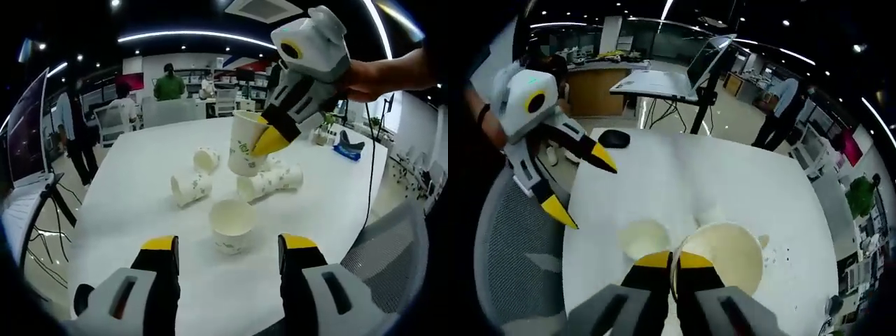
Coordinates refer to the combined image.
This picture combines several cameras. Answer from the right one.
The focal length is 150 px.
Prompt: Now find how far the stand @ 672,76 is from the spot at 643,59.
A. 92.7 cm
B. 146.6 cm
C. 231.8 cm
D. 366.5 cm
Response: B

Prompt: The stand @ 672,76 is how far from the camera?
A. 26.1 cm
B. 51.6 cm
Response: B

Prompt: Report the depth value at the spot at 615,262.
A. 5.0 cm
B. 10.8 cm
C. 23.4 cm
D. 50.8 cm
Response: C

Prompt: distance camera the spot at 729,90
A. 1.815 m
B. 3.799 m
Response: B

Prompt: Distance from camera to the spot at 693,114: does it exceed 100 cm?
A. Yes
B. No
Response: A

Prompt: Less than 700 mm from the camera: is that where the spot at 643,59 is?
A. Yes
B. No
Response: B

